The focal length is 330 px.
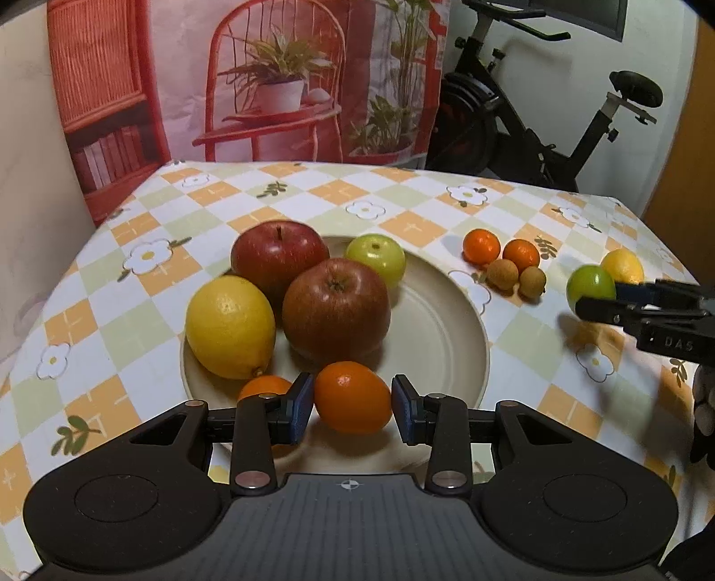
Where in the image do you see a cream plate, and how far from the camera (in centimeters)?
[456,340], 22.4 centimeters

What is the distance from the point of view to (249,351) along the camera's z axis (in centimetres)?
17.5

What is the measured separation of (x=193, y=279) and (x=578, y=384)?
1.080ft

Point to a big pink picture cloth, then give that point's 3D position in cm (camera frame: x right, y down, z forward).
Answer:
(250, 81), at (-23.5, -52.4, 64.2)

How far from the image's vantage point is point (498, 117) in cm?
111.7

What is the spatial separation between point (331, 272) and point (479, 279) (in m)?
0.16

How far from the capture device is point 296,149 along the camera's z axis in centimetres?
86.2

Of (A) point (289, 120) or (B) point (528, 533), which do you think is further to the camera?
(A) point (289, 120)

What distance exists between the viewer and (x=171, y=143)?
0.60 meters

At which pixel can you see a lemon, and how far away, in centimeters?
[230, 326], 17.1 centimeters

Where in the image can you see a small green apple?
[376, 259]

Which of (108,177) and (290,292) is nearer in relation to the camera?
(290,292)

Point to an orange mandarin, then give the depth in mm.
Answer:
(352, 398), 141 mm

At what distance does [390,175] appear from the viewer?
444mm

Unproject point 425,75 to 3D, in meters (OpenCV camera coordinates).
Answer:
(0.275, -0.833, 1.001)

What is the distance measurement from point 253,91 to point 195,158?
0.703 feet

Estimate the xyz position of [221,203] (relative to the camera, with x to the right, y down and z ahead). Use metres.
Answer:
(-0.152, -0.117, 0.364)

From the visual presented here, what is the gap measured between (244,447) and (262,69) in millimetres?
841

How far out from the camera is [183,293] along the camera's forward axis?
25.6cm

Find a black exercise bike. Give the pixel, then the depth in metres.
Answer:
(511, 119), 1.044 metres

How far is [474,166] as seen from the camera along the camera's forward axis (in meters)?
1.27

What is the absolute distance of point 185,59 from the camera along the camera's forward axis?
1.631 feet

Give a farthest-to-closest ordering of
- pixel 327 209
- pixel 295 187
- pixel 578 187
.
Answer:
pixel 578 187 > pixel 295 187 > pixel 327 209
